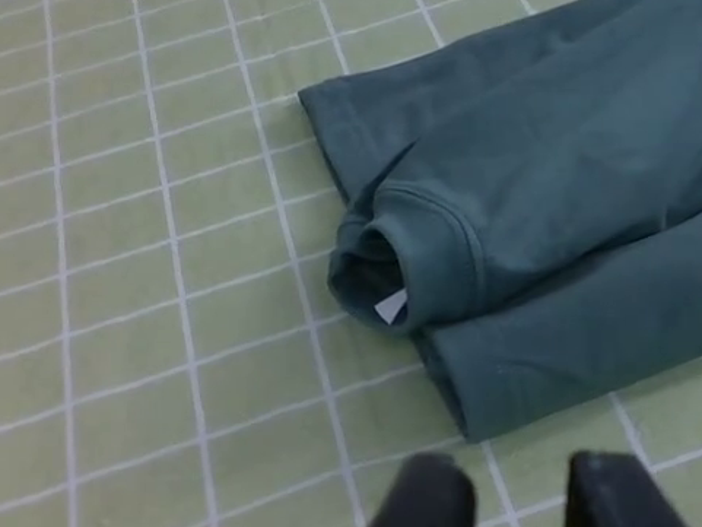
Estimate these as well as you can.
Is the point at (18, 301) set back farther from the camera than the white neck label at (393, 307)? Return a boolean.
True
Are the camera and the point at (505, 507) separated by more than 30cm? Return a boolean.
True
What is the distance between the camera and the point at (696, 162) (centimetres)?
46.0
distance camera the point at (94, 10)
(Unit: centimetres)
73.9
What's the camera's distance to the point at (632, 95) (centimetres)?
50.0
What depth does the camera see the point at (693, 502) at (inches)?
16.3
